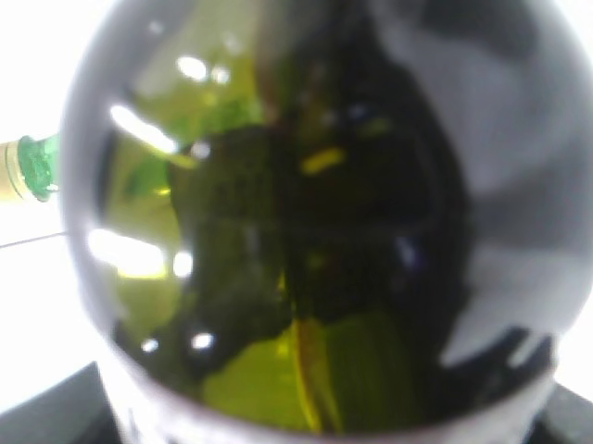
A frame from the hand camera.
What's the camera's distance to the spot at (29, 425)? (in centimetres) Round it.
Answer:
6 centimetres
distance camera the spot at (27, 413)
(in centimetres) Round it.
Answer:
7 centimetres
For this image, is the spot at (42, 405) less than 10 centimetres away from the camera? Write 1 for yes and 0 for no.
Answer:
1
